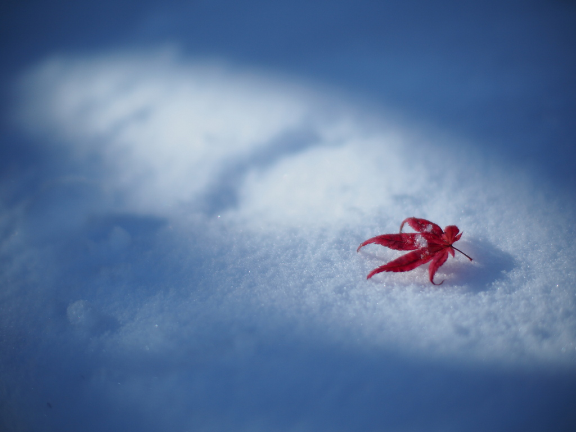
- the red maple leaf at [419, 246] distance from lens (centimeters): 19
